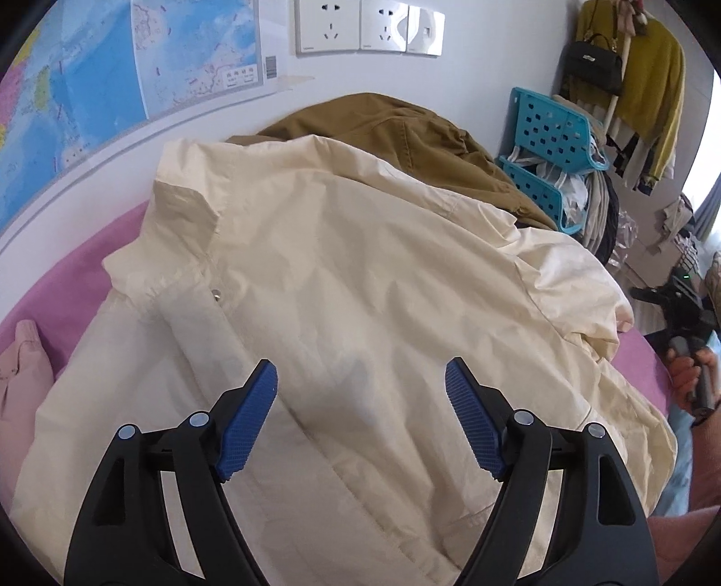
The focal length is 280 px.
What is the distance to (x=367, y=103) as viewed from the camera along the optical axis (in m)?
0.317

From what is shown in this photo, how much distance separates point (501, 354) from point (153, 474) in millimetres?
202

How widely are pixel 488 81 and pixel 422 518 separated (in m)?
0.719

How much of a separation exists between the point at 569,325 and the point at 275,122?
369 millimetres

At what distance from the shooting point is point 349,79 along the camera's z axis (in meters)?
0.297

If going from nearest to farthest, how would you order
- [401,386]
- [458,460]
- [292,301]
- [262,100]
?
[458,460], [401,386], [292,301], [262,100]

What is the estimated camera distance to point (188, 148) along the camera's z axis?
0.555ft

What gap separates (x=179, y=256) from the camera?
0.195 metres

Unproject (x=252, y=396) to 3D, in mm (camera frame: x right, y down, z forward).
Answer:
(-35, 33, 81)

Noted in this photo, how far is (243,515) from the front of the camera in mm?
114

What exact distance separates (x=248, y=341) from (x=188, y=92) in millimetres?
266

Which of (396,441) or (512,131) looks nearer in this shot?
(396,441)

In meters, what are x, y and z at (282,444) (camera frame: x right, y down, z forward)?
(-0.045, 0.088, 0.141)

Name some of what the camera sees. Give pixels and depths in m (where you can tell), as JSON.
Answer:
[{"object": "large cream jacket", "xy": [343, 279]}, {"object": "pink garment", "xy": [22, 373]}, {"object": "map", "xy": [90, 90]}, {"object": "olive-brown jacket", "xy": [405, 130], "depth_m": 0.266}]

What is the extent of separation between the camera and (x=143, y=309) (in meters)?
0.181

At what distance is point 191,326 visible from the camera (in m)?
0.181

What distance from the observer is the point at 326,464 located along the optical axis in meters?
0.135

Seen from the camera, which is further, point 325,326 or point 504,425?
point 325,326
